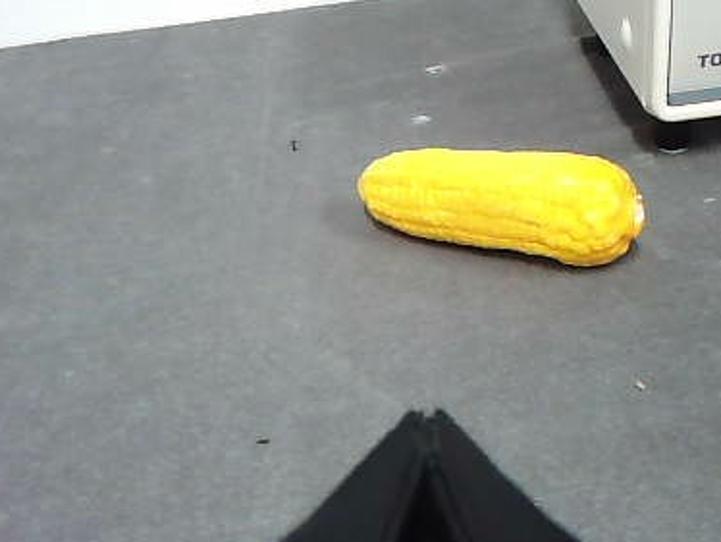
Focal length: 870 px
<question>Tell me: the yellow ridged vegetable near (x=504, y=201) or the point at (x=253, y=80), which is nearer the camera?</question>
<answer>The yellow ridged vegetable near (x=504, y=201)</answer>
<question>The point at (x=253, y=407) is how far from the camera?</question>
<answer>32.9 centimeters</answer>
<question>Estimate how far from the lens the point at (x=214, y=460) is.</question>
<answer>31.0 centimeters</answer>
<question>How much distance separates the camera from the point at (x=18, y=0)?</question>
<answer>74.3 centimeters</answer>
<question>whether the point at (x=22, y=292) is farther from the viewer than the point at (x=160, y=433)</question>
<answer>Yes</answer>
